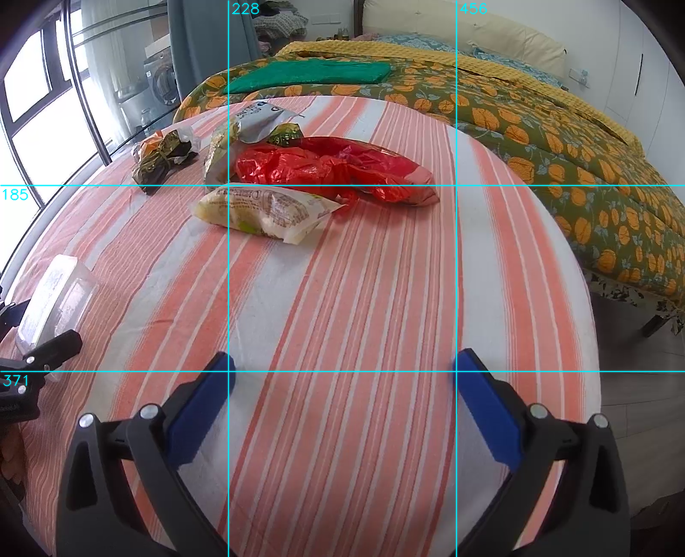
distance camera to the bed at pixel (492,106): 13.1 in
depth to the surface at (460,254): 5.9 in
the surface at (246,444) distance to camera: 3.6 in
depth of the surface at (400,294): 5.2 in
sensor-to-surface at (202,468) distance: 3.2 in
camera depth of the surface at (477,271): 5.5 in
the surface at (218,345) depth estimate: 4.6 in
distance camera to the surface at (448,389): 4.1 in
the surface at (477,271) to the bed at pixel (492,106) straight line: 16.1 in
